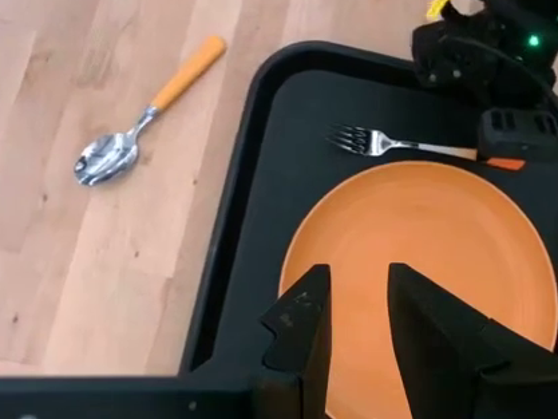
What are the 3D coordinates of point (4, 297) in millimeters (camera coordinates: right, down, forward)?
(-243, 79, 414)

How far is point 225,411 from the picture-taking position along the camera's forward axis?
0.036m

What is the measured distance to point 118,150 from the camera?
417mm

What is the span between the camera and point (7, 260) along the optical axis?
0.419 m

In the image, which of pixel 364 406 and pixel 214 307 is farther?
pixel 214 307

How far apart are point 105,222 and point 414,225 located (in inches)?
11.39

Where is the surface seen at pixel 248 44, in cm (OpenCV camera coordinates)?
(-3.0, -16.7, 44.3)

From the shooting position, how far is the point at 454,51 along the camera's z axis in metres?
0.314

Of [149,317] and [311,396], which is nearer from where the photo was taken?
[311,396]

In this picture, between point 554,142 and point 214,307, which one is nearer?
point 554,142

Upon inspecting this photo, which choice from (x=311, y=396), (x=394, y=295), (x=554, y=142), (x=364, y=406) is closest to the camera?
(x=311, y=396)

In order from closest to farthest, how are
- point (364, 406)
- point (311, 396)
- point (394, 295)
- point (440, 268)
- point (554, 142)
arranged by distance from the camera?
point (311, 396), point (394, 295), point (554, 142), point (364, 406), point (440, 268)

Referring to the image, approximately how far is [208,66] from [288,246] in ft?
0.643

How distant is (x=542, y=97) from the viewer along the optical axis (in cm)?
31.4

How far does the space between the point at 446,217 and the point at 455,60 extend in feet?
0.486

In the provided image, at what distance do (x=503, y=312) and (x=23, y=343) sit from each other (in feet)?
1.420

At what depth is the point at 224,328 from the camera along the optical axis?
1.313ft

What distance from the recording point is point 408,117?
424 millimetres

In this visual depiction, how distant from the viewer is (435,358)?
73 mm

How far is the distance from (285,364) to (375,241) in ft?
1.166

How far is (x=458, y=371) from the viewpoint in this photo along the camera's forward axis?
0.063 meters

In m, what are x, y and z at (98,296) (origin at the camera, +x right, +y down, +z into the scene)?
(-0.161, 0.079, 0.411)

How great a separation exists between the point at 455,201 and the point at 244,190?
0.200 m
